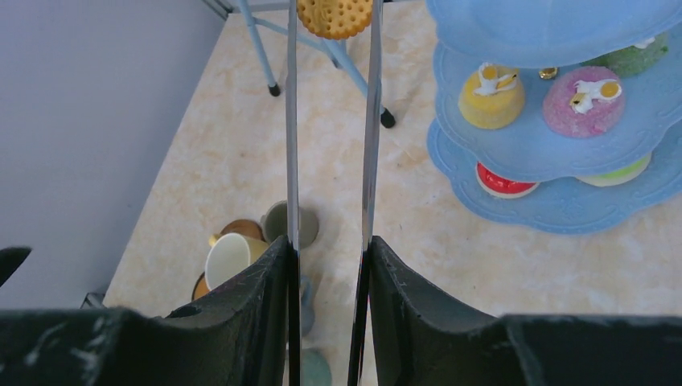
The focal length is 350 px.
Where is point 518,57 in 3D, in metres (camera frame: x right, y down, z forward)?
(0.108, -0.084, 0.211)

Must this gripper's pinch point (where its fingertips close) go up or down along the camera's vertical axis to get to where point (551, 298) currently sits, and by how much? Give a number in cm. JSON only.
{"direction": "down", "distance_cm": 8.2}

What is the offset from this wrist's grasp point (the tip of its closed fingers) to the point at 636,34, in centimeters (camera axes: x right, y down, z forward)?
(15.6, -10.4, 2.8)

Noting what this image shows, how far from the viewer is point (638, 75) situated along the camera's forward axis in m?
0.262

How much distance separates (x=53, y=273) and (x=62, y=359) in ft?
2.908

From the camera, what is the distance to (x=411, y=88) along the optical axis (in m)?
0.494

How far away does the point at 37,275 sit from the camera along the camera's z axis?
2.230 ft

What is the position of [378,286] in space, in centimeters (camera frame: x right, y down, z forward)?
(1.2, 2.9, 11.2)

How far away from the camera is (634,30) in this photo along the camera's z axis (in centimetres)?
17.8

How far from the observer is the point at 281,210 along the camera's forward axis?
49.5 cm

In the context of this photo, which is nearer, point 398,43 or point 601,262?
point 601,262

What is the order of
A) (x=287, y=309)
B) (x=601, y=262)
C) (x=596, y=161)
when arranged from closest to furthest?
(x=287, y=309) → (x=596, y=161) → (x=601, y=262)

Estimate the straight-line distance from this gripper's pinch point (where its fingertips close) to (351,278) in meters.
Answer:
0.322

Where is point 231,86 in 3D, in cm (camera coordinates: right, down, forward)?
(-22.7, -22.4, 71.5)

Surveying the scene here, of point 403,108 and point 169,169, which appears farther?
point 169,169

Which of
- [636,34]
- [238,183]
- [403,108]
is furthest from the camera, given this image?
[238,183]

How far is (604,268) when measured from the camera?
32.8cm

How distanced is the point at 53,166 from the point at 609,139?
85.4cm

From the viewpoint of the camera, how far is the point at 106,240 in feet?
2.511

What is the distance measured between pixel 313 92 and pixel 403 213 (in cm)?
27.6

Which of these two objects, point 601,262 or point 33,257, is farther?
point 33,257

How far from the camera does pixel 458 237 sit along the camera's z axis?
0.404m

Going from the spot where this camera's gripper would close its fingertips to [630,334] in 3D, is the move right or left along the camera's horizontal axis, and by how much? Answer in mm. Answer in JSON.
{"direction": "right", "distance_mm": 31}

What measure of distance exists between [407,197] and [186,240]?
0.433 metres

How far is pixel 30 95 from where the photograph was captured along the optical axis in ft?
1.997

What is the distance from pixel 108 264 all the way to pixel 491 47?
2.872ft

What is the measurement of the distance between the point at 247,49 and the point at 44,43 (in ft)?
1.144
